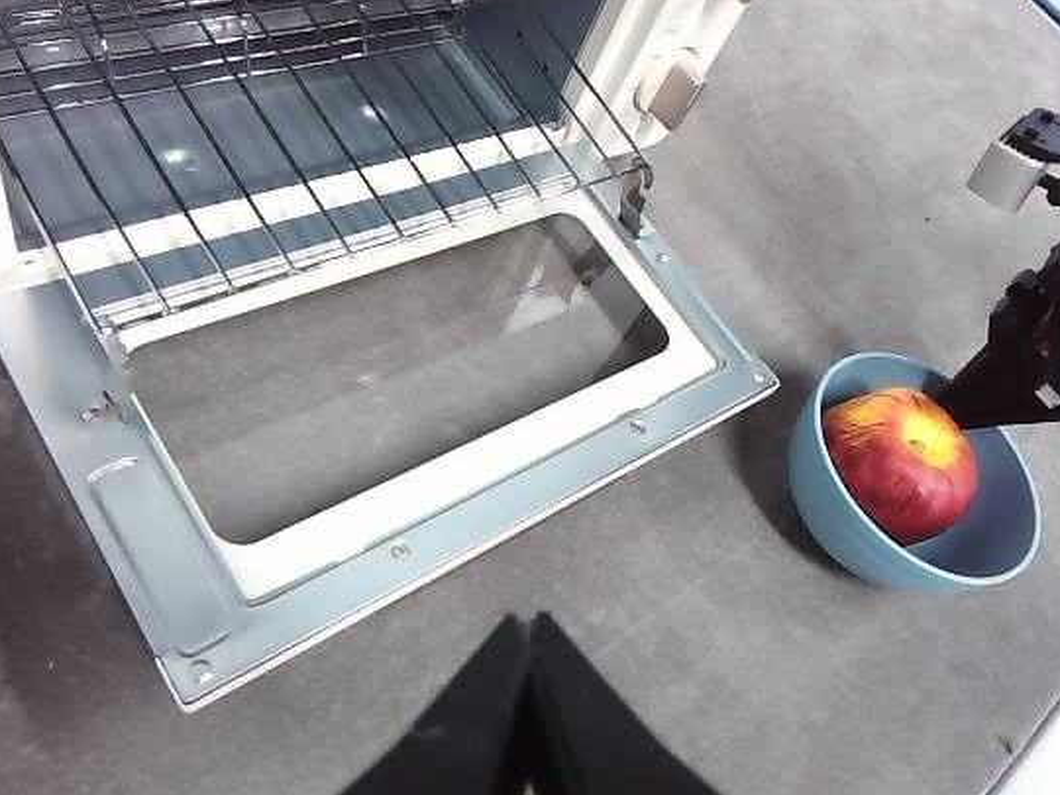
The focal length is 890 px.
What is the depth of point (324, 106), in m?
0.45
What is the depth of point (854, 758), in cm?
38.8
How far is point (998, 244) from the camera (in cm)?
62.4
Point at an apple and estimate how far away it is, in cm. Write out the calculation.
Position in the image: (900, 452)
Opposite edges: (872, 394), (940, 531)
Apparent size = √((940 - 872)² + (531 - 394)²) = 153 px
Physical size ≈ 6.8 cm
Distance from the camera = focal length × physical size / apparent size = 890 × 6.8 / 153 = 39.6 cm
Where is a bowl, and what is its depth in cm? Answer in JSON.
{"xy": [988, 548], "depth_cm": 42.1}
